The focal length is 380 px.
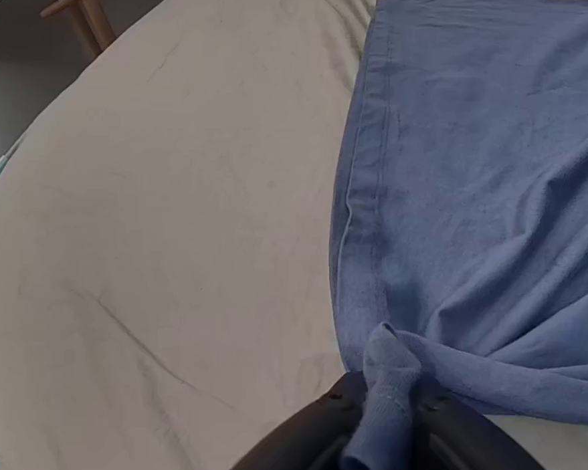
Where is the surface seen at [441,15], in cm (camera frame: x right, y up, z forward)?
(15.3, 24.6, 35.1)

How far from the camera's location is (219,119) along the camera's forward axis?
337 mm

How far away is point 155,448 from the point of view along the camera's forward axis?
18.3 cm

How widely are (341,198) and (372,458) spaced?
0.173 meters

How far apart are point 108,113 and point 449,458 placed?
49.8cm

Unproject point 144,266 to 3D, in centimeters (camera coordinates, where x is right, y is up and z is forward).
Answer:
(-10.7, -2.3, 26.1)

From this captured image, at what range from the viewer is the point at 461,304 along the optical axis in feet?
0.538

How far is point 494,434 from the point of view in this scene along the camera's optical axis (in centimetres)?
6.9

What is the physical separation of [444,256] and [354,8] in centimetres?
36.8

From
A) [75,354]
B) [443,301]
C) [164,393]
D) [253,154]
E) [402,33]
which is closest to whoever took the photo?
[443,301]

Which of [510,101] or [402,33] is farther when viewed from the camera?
[402,33]

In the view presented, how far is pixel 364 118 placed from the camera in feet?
0.891

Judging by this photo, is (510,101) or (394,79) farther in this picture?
(394,79)

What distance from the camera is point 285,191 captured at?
10.11 inches

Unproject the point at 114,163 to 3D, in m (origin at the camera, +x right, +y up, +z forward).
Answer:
(-0.182, 0.067, 0.356)

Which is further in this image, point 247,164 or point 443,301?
point 247,164

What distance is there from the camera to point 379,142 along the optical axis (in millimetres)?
253

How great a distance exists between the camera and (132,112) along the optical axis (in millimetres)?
411

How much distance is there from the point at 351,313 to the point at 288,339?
38 millimetres

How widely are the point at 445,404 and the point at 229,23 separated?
554 millimetres

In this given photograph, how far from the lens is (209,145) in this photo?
318 millimetres

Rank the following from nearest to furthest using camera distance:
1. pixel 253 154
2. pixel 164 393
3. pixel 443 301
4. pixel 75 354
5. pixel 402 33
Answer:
pixel 443 301
pixel 164 393
pixel 75 354
pixel 253 154
pixel 402 33
